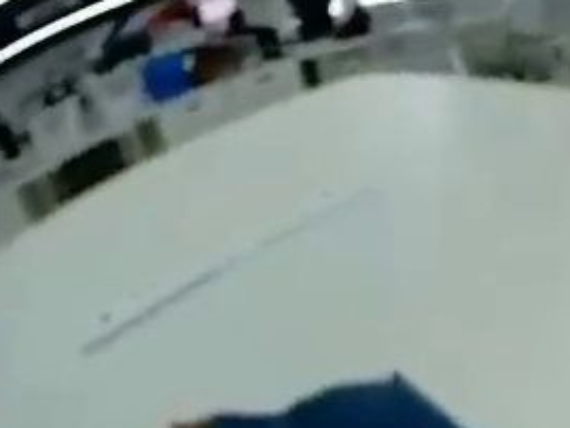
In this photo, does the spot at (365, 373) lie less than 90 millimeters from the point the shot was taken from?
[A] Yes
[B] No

B

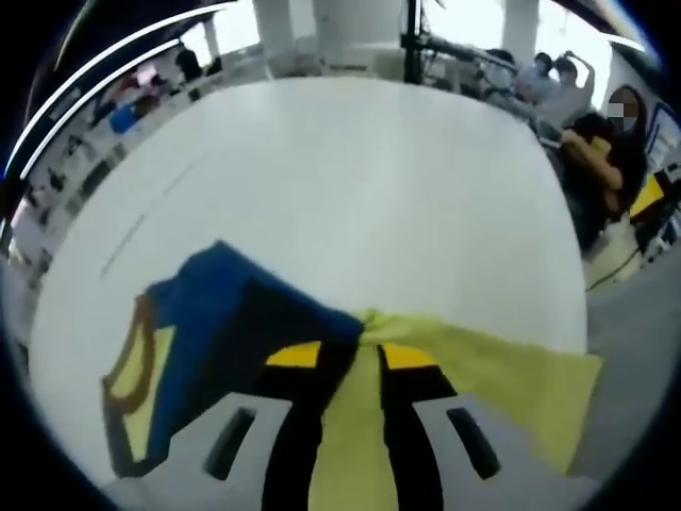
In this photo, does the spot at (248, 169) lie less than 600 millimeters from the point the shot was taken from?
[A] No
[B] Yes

B

